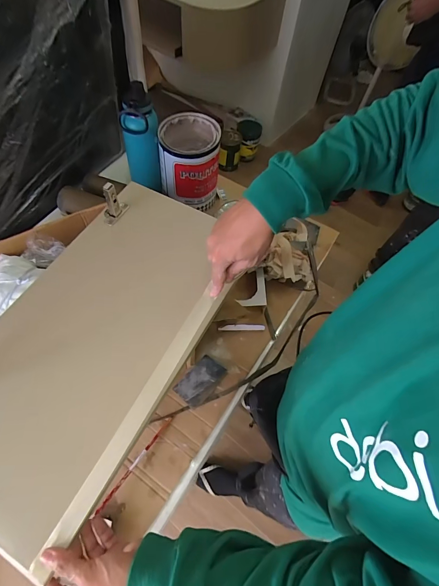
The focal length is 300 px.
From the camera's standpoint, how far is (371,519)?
315 mm

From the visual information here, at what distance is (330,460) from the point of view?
391mm

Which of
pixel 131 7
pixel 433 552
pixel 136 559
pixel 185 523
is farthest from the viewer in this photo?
pixel 185 523

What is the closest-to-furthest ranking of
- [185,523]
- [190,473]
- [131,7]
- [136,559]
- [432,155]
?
[136,559], [432,155], [190,473], [131,7], [185,523]

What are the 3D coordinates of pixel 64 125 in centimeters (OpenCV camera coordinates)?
(-39.9, -42.2, 77.1)

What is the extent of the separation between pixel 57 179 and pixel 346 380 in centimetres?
91.3

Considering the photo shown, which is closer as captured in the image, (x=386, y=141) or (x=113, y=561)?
(x=113, y=561)

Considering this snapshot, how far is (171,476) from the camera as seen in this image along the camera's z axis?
1.857ft

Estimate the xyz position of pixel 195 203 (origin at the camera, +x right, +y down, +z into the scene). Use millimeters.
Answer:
(-72, -252, 876)

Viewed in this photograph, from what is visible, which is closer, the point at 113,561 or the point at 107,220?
the point at 113,561

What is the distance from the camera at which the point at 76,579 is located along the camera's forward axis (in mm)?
298

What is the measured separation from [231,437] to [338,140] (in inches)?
48.23

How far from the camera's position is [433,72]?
0.381 metres

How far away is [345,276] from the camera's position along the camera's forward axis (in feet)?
6.285

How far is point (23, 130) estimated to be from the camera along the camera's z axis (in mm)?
675

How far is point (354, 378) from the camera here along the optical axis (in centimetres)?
33.7

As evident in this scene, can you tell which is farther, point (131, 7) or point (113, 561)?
point (131, 7)

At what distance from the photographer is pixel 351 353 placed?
362 millimetres

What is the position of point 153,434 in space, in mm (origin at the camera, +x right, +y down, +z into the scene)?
(-141, 300, 602)

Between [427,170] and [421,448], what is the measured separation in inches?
11.85

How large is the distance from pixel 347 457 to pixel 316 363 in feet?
0.435

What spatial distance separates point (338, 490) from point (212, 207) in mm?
782

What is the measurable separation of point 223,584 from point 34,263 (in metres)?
0.608
